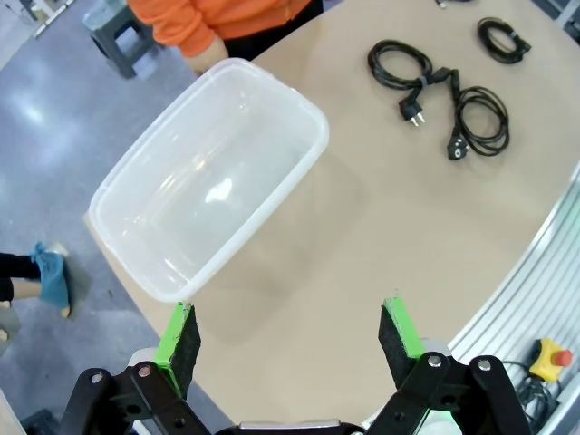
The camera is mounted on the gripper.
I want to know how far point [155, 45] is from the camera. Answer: Approx. 168.4 centimeters
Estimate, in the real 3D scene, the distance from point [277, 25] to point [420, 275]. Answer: Approx. 59.8 centimeters
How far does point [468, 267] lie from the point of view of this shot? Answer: Approx. 47.3 centimeters
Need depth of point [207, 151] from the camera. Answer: Approx. 53.4 centimeters
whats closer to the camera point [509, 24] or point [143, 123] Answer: Point [509, 24]
